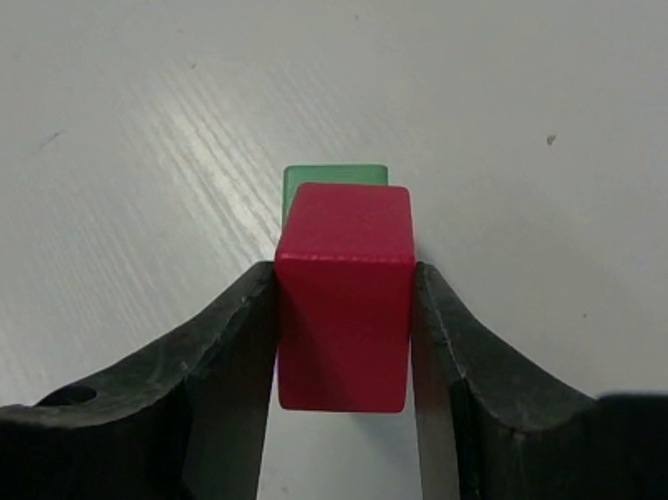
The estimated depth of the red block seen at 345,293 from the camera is 14.3cm.
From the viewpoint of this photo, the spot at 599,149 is 25.2cm away.
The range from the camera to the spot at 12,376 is 26.0cm.
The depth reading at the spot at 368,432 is 24.3cm.
